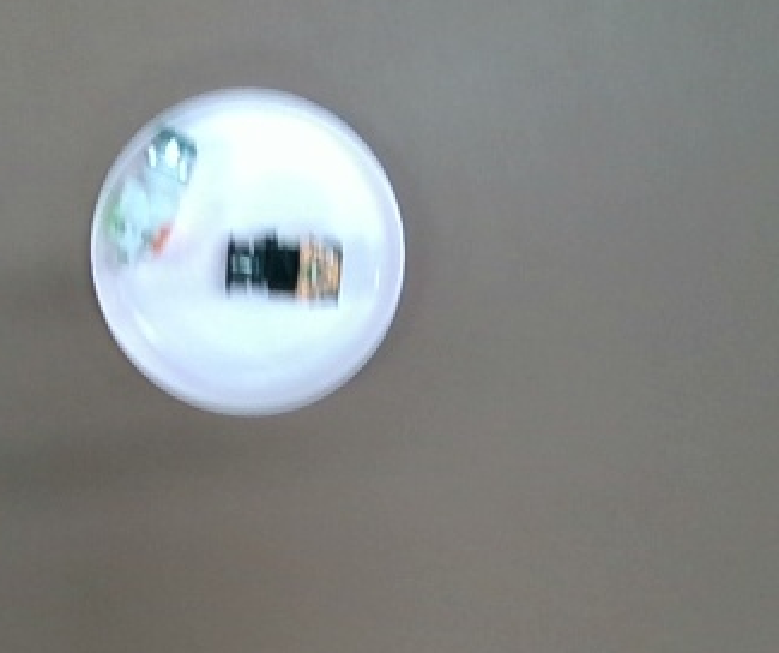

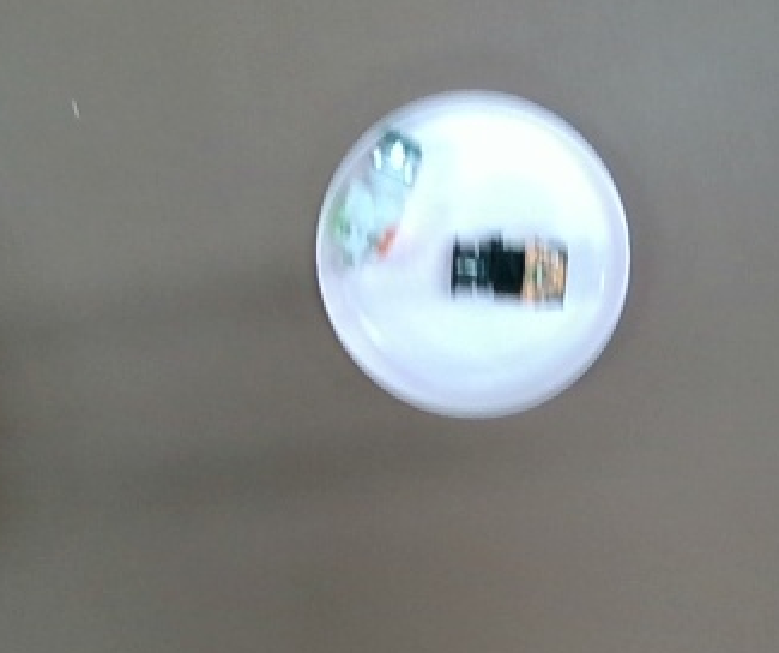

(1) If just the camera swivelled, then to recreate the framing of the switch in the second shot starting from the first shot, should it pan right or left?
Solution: left
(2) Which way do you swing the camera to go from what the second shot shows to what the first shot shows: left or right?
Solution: right
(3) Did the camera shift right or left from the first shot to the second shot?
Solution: left
